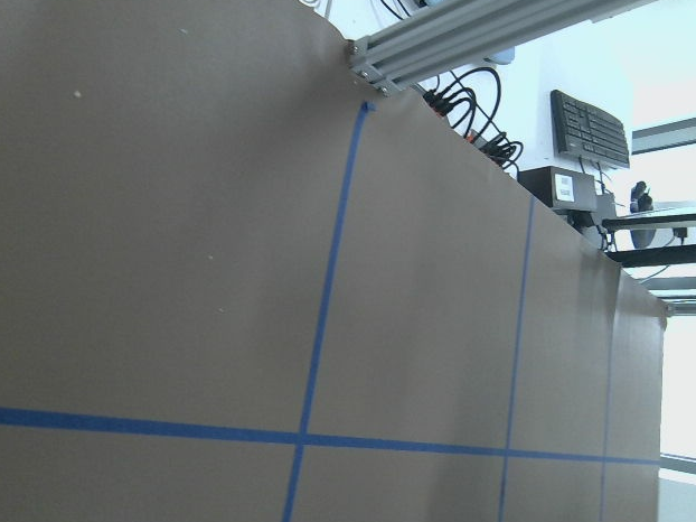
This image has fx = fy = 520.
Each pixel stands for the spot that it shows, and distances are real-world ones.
The distance from point (283, 304) to point (420, 119) is 0.300 m.
From the lens, point (462, 279) is about 0.673 m away.
The distance from the camera to point (420, 119) is 0.625 m.
